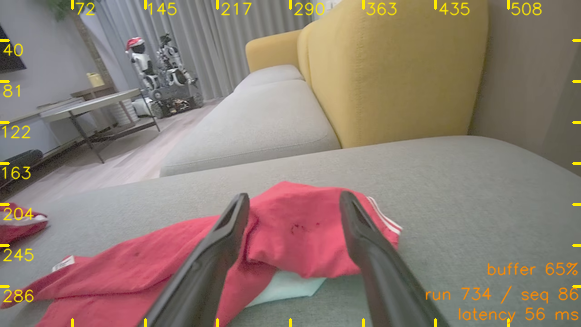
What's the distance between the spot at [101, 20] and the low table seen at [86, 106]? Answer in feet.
8.3 feet
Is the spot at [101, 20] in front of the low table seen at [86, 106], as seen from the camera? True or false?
False
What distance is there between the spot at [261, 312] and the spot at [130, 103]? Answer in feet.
12.6 feet
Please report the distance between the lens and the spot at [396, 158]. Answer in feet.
1.3 feet
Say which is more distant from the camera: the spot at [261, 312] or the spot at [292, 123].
The spot at [292, 123]
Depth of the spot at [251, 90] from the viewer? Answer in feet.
4.5 feet
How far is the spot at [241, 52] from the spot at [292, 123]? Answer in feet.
10.8 feet
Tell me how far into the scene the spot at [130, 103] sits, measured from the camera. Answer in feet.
10.1 feet
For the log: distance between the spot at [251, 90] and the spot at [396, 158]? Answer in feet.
3.9 feet
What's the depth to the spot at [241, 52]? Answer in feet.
11.0 feet
